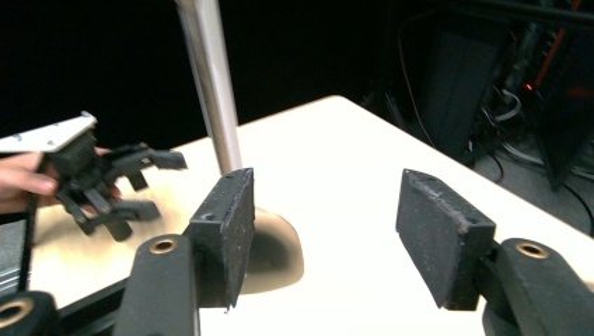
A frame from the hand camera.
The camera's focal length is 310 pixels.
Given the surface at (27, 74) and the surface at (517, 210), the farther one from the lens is the surface at (27, 74).
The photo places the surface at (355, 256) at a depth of 14.4 in.
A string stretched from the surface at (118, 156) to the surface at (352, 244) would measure 12.0 in.
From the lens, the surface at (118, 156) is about 14.4 in away.
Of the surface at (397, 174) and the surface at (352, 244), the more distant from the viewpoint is the surface at (397, 174).
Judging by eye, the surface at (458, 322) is 11.9 in from the camera.
